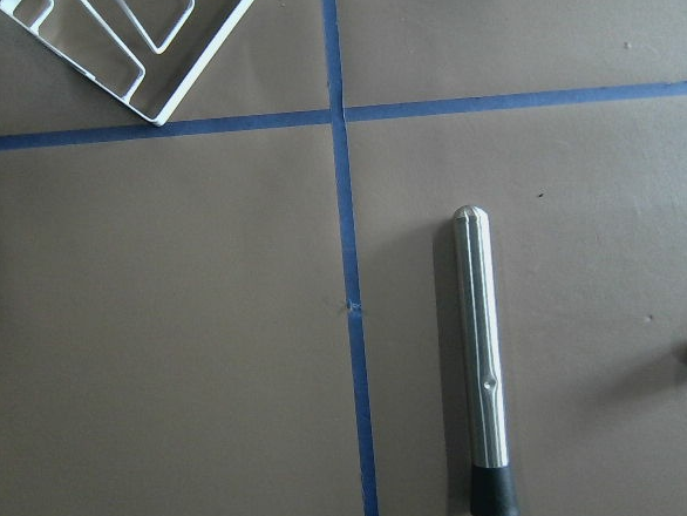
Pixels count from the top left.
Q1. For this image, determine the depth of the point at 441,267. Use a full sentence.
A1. Measured from the camera, the point at 441,267 is 38.1 centimetres away.

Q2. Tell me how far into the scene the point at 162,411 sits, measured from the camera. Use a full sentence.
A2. The point at 162,411 appears at a camera distance of 37.3 centimetres.

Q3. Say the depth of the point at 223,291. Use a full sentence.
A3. Measured from the camera, the point at 223,291 is 37.5 centimetres away.

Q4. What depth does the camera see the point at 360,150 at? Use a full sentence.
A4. From where the picture was taken, the point at 360,150 is about 37.8 centimetres away.

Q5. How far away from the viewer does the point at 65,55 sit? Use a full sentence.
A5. From where the picture was taken, the point at 65,55 is about 35.8 centimetres away.

